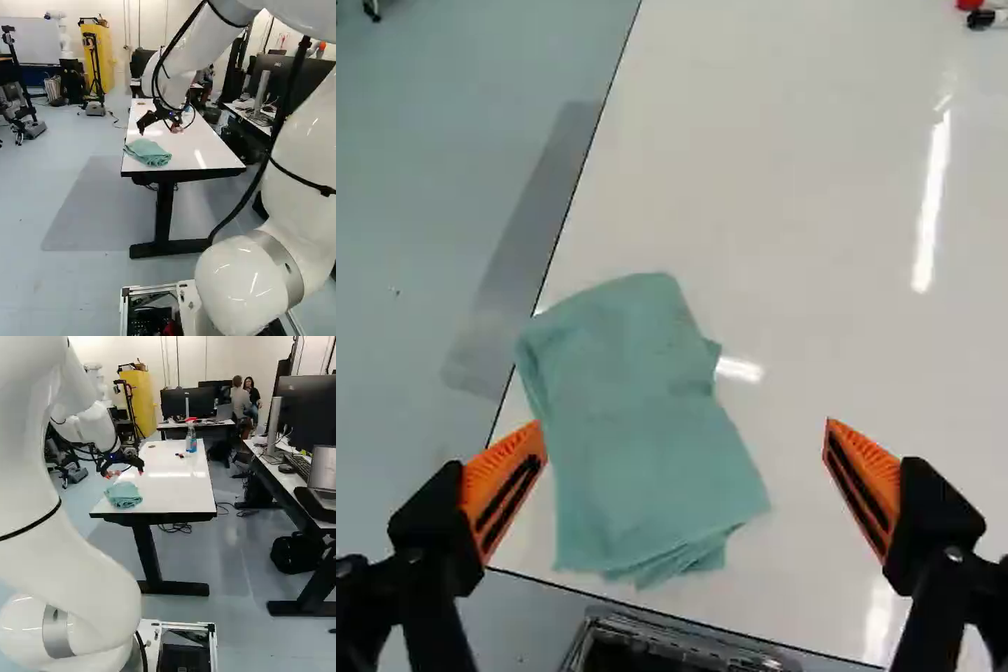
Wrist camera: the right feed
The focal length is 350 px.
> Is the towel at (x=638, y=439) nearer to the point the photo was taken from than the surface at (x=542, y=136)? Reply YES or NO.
YES
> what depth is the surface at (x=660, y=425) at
25.6 cm
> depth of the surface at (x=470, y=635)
87.1 cm
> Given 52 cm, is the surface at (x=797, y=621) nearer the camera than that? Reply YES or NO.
YES
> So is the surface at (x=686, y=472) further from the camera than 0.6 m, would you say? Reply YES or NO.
NO
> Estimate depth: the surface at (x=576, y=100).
134.4 cm
